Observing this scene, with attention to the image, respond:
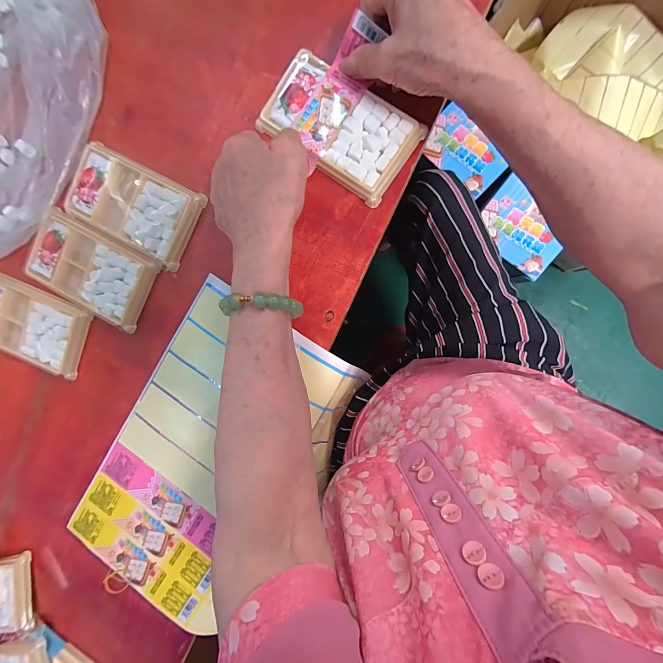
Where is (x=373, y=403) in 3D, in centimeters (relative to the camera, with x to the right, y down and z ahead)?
(5.1, 8.8, 37.1)

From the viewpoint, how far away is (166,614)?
330 mm

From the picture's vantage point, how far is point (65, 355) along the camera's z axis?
0.334 m

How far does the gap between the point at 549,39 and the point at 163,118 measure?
829 millimetres

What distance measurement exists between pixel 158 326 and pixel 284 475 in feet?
0.727

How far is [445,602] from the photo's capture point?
0.157 metres

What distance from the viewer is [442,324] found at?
1.554ft

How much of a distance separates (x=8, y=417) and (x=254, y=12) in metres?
0.509

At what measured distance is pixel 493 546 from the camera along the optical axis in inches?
6.91

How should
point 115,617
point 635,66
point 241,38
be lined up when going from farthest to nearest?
point 635,66 → point 115,617 → point 241,38

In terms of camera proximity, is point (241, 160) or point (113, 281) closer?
point (241, 160)

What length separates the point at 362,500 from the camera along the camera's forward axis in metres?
0.247

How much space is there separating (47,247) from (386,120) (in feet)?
1.189

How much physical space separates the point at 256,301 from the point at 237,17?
0.990 feet

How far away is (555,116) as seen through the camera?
0.198 metres

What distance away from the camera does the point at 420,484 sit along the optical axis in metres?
0.234

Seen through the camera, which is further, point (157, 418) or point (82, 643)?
point (82, 643)

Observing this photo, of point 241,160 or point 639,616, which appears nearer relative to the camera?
point 639,616

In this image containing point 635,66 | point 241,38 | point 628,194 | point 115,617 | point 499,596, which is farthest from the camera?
point 635,66

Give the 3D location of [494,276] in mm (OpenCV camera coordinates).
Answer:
(235, -79, 446)

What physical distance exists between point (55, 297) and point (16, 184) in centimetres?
12.5

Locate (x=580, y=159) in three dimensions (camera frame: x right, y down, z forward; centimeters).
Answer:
(16.2, -11.1, 20.1)

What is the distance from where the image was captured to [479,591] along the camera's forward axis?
16.0cm
